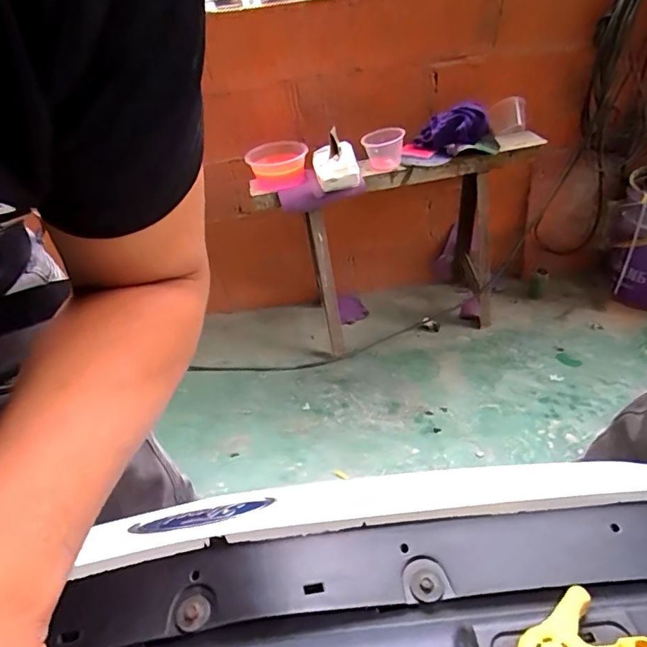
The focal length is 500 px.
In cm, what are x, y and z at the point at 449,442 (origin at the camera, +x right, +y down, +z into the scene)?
(33.8, 31.9, 133.7)

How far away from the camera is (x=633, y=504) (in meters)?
0.34

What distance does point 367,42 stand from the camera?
1325mm

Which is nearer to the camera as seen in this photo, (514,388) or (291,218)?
(514,388)

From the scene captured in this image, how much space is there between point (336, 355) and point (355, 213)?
50.0 centimetres

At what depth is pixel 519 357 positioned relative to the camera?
157.2 centimetres

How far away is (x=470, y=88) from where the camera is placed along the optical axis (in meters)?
1.49

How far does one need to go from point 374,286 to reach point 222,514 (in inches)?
57.09

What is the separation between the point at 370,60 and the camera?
1.35m

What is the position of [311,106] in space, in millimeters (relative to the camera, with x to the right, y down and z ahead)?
(-33, -600, 1395)

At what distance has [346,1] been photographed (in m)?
1.28

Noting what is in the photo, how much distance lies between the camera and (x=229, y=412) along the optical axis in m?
1.47

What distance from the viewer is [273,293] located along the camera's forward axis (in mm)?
1765

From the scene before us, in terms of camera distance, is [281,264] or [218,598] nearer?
[218,598]

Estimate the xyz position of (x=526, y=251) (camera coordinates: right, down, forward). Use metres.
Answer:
(0.692, -0.244, 1.710)

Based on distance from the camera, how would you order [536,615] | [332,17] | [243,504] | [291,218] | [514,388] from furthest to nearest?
1. [291,218]
2. [514,388]
3. [332,17]
4. [243,504]
5. [536,615]

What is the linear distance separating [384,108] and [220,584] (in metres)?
1.35

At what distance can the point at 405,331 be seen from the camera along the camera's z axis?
1709mm

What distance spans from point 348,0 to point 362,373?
1007 millimetres

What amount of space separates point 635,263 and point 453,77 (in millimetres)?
816

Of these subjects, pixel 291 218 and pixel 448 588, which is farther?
pixel 291 218

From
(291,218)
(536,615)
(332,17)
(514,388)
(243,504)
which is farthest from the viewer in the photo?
(291,218)

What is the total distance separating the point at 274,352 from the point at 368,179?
63.3 centimetres
